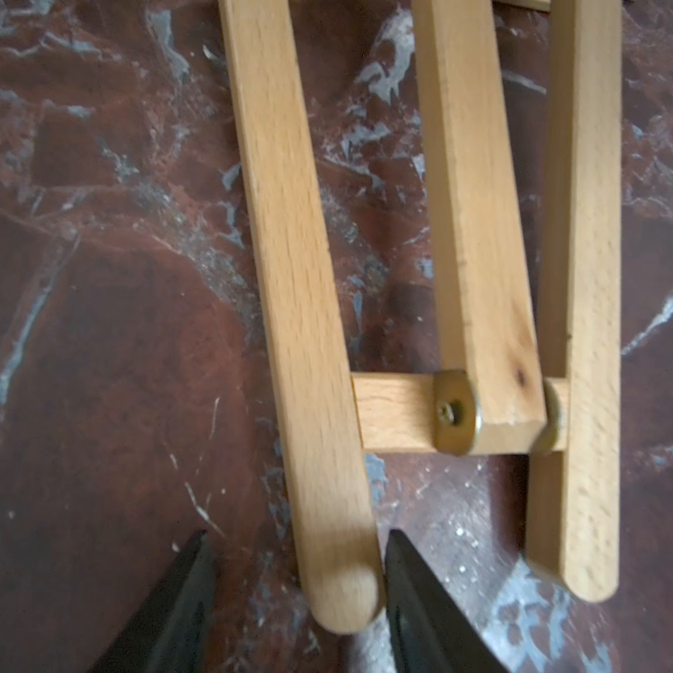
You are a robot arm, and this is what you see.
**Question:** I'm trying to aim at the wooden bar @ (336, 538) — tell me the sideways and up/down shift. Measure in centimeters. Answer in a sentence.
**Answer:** Jog 0.9 cm to the right and 0.7 cm up.

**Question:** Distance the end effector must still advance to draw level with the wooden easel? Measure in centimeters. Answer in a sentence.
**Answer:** That'd be 1.0 cm.

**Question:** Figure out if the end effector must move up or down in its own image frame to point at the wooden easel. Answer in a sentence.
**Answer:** Nudge it up.

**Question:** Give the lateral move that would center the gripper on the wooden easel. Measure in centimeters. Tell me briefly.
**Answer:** Maybe 4.5 cm to the right.

